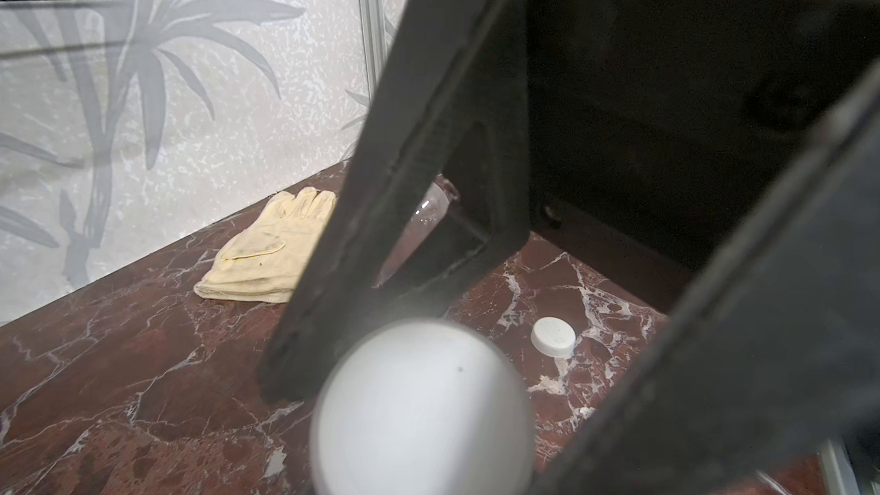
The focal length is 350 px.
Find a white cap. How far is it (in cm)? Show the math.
Position in the image: (551, 336)
Edge pixels: (546, 355), (560, 319)
Apparent span = √((560 − 546)² + (355 − 319)²) = 39 px
Actual span ≈ 3.9 cm
Distance = focal length × actual span ÷ apparent span = 350 × 3.9 ÷ 39 = 35.0 cm
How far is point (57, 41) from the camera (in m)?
0.380
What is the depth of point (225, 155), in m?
0.561
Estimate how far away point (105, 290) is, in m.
0.418
